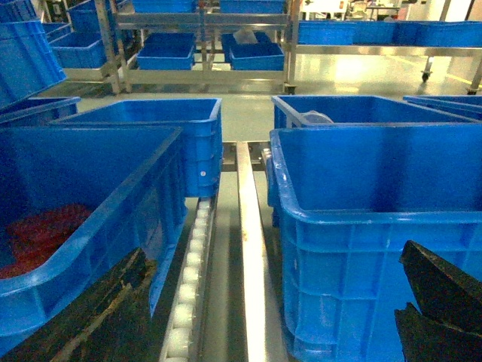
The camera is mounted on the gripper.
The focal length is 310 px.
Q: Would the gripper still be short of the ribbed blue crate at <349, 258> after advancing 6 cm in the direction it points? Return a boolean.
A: True
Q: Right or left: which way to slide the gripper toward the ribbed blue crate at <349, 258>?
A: right
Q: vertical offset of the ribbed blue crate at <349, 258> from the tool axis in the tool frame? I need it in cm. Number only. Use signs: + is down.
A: +9.6
